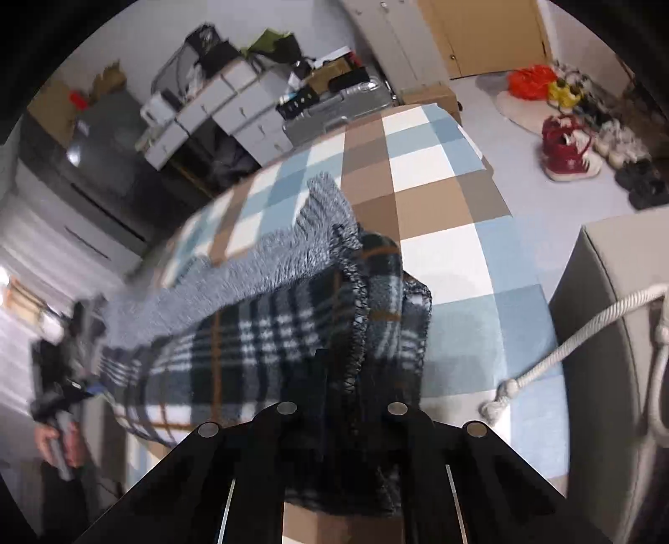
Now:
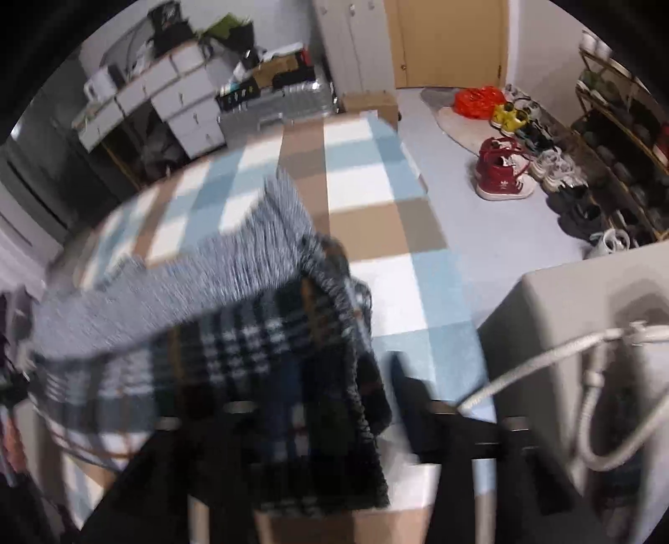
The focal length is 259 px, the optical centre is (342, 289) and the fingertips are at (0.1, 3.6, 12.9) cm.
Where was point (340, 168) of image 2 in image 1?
[402, 153]
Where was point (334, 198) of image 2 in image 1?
[398, 181]
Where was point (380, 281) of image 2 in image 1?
[446, 251]
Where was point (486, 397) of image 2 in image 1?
[553, 364]
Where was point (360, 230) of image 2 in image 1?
[425, 206]
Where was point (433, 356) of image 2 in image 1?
[500, 321]
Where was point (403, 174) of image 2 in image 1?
[461, 151]
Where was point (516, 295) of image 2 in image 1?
[579, 250]
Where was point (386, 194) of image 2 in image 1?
[447, 173]
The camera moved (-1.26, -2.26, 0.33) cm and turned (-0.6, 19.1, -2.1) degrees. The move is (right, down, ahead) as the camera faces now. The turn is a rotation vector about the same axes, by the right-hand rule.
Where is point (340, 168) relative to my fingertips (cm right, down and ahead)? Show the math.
In image 1: (402, 153)
Lens distortion: too large to triangulate
Depth by eye ≈ 26.2 cm
Right of the camera ≈ -0.2 cm
Down from the camera ≈ -13.3 cm
Offset = (right, down, depth) - fingertips = (-0.2, -13.3, 26.2) - (0.1, 3.6, 12.9) = (-0.3, -16.9, 13.3) cm
If I closed now, would that point be between the fingertips? no
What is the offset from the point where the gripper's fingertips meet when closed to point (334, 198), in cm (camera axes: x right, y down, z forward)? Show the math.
In image 1: (398, 181)
Lens distortion: too large to triangulate
Depth by eye ≈ 24.0 cm
Right of the camera ≈ -0.8 cm
Down from the camera ≈ -8.8 cm
Offset = (right, down, depth) - fingertips = (-0.8, -8.8, 24.0) - (0.1, 3.6, 12.9) = (-0.9, -12.4, 11.1) cm
If I closed now, would that point be between the fingertips? no
